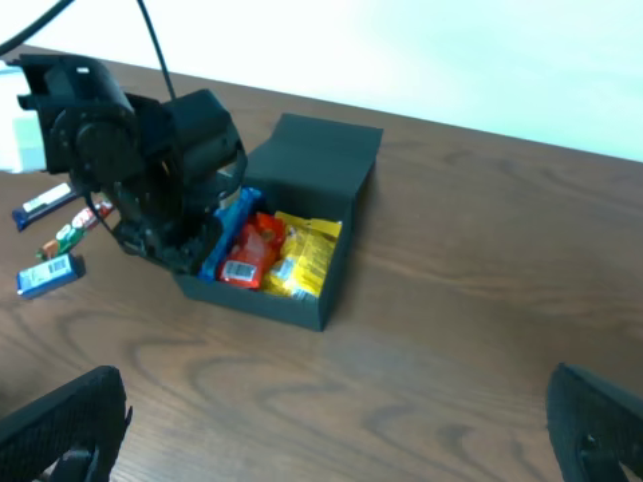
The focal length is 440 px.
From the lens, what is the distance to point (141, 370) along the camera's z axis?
0.567 meters

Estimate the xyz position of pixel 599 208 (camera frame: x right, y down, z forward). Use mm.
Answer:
(453, -54, 695)

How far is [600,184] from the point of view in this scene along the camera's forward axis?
724 mm

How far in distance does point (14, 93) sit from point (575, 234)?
0.715 m

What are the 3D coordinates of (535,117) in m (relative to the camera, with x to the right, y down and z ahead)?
(0.382, -0.222, 0.764)

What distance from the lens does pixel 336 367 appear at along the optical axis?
56.2cm

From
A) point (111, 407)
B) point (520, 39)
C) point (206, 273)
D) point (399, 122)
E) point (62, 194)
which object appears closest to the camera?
point (111, 407)

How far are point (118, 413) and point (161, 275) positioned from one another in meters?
0.585

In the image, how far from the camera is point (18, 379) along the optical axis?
1.861ft

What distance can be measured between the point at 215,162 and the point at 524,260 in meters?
0.483

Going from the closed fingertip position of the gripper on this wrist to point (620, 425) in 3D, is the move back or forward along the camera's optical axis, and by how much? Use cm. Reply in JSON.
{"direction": "back", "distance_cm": 2.7}

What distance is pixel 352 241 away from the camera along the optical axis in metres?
0.674

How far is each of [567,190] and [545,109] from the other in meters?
0.151

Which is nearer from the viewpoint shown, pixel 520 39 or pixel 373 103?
pixel 520 39

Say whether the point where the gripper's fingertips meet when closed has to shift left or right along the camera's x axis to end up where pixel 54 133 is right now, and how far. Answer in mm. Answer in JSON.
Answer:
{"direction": "left", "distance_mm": 183}

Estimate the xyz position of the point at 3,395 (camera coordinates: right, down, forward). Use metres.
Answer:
(-0.404, 0.197, 0.556)

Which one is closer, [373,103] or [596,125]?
[596,125]

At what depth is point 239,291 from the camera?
0.557 metres

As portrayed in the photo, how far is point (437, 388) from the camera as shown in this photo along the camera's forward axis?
0.541m

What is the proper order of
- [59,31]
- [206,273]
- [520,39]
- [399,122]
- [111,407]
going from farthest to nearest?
[59,31] → [399,122] → [520,39] → [206,273] → [111,407]

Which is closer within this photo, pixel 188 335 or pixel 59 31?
pixel 188 335

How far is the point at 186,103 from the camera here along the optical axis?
377 millimetres

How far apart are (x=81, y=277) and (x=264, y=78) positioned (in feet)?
1.697

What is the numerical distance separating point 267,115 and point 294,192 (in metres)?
0.280

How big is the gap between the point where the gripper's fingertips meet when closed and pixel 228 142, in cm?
33.2

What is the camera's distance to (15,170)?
11.68 inches

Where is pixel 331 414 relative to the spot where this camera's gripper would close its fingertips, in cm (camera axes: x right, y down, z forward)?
(1.1, 17.7, 43.3)
